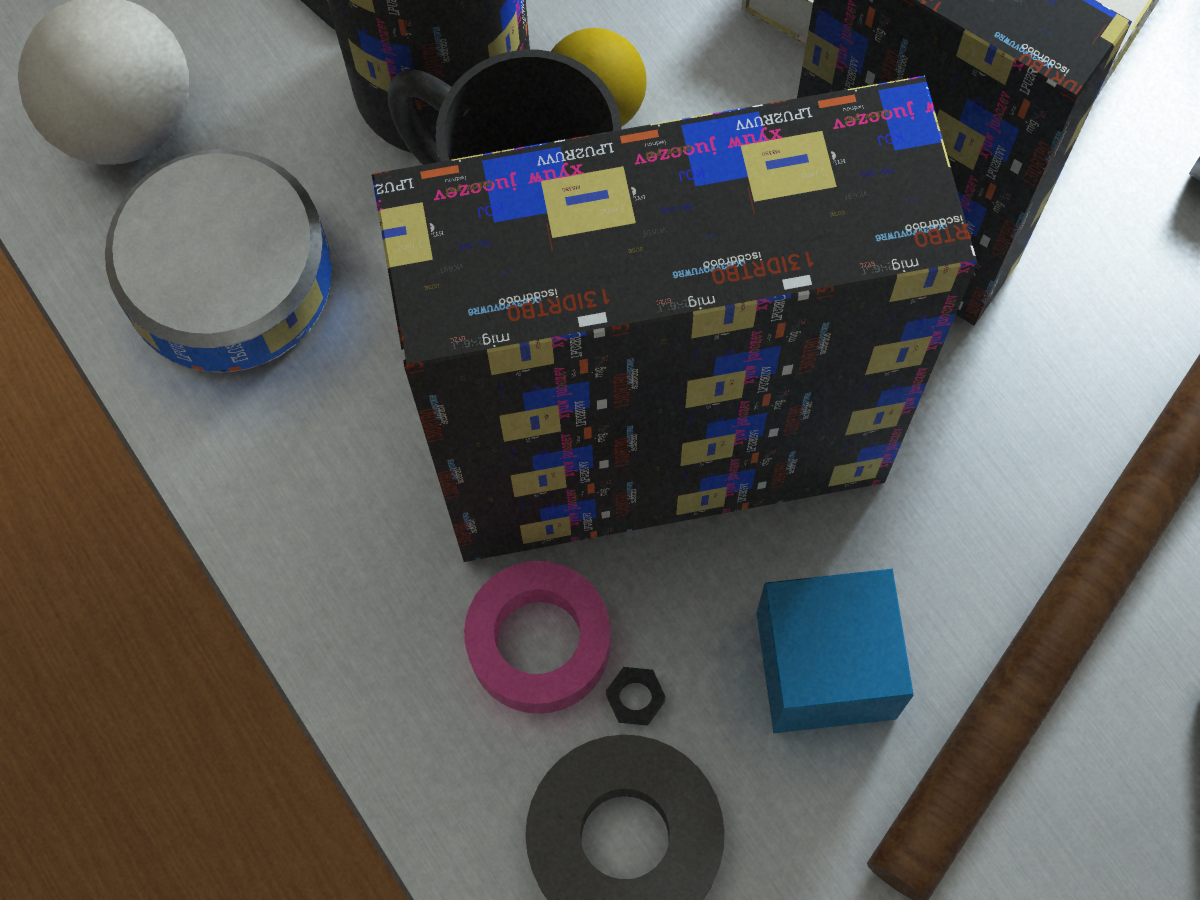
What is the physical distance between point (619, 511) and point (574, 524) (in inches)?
0.71

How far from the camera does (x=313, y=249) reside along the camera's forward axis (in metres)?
0.73

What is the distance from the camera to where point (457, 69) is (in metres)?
0.72

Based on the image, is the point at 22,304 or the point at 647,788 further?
the point at 22,304

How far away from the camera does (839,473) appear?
71.2cm

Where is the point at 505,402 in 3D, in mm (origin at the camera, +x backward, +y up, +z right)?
(-574, 14, -29)

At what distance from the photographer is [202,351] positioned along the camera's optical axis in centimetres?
73.0

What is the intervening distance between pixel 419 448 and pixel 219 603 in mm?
813

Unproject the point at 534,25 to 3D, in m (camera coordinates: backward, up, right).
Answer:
(-0.805, 0.181, -0.028)

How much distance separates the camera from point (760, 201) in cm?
54.8

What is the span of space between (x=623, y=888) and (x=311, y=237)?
0.902 feet

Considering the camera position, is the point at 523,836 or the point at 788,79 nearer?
the point at 523,836

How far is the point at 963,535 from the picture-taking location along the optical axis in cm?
72.9

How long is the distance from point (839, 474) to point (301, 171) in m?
0.26

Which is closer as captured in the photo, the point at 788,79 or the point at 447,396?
the point at 447,396

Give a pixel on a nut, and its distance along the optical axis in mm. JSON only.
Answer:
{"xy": [640, 678], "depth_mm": 704}

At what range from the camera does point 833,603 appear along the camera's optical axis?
67.4cm

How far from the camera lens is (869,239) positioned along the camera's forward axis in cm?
54.4

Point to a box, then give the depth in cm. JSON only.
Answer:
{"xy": [675, 312], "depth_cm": 53.7}
